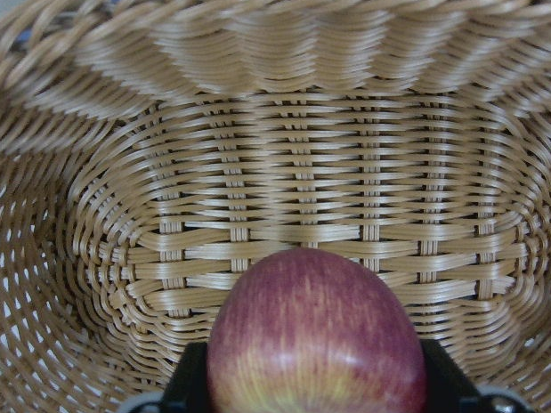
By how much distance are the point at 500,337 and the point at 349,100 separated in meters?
0.16

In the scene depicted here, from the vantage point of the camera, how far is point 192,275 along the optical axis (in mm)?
208

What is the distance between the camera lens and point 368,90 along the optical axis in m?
0.19

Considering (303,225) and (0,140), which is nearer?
(0,140)

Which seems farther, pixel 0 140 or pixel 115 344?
pixel 115 344

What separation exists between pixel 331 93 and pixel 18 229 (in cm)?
15.2

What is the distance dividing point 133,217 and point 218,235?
4.2cm

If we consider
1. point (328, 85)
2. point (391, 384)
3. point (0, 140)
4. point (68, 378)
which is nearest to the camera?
point (391, 384)

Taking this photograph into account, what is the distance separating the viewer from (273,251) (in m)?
0.20

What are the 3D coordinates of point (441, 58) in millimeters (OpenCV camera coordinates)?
(66, -59, 163)

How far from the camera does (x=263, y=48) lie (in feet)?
0.49

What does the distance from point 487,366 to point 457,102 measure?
0.494ft

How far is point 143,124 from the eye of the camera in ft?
0.61

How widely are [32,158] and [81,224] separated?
4.2 centimetres

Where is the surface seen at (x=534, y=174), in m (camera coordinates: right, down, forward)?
(0.130, -0.016, 0.206)

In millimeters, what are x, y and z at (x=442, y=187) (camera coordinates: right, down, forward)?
(82, -9, 202)

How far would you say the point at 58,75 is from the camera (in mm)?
137

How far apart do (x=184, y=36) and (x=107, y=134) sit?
7.7 cm

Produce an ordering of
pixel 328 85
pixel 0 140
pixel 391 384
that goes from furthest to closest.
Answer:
pixel 328 85 → pixel 0 140 → pixel 391 384

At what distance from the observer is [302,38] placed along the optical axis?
0.14m

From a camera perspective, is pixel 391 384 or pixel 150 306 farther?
pixel 150 306

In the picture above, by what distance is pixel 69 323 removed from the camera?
0.703 feet

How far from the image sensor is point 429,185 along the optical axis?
20.2 cm
